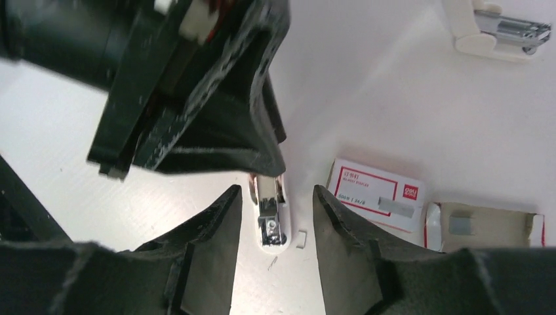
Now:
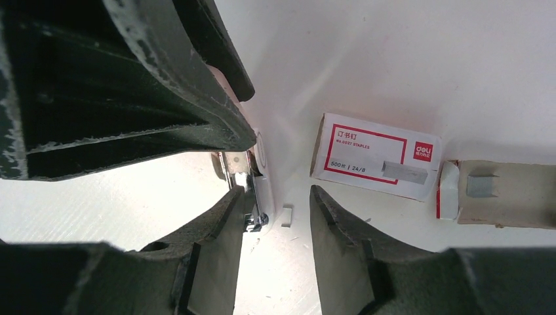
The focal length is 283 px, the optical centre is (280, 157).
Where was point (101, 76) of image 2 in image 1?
[214, 114]
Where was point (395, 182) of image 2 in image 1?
[388, 214]
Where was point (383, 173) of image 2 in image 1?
[379, 206]
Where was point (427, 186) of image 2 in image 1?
[414, 220]
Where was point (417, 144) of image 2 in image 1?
[405, 186]
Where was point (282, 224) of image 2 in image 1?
[297, 246]
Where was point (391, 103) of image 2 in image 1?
[386, 155]
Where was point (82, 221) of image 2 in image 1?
[137, 230]
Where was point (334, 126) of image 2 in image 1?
[342, 168]
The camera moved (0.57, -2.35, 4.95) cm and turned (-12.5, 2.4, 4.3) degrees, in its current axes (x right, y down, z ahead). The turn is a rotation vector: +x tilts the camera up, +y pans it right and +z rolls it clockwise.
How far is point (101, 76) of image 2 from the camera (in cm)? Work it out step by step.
In image 1: (214, 114)
Lens distortion: small
Without the rotation = (214, 114) rotated by (12.5, -2.4, -4.3) degrees = (191, 53)
Parallax in x = 191 - 101 = 90 px
Pixels from centre = 191 - 280 = -89 px
Depth = (focal length * move right - pixels from centre * move ahead) / parallax = (283 * 0.57 - (-89) * 4.95) / 90 = (161.31 - (-440.55)) / 90 = 601.86 / 90 = 6.7 cm
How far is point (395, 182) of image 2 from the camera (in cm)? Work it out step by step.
In image 1: (388, 214)
Lens distortion: small
Without the rotation = (388, 214) rotated by (12.5, -2.4, -4.3) degrees = (375, 144)
Parallax in y = 144 - 182 = -38 px
Pixels from centre = 144 - 157 = -13 px
Depth = (focal length * move down - pixels from centre * move ahead) / parallax = (283 * (-2.35) - (-13) * 4.95) / (-38) = (-665.05 - (-64.35)) / (-38) = -600.7 / (-38) = 15.8 cm
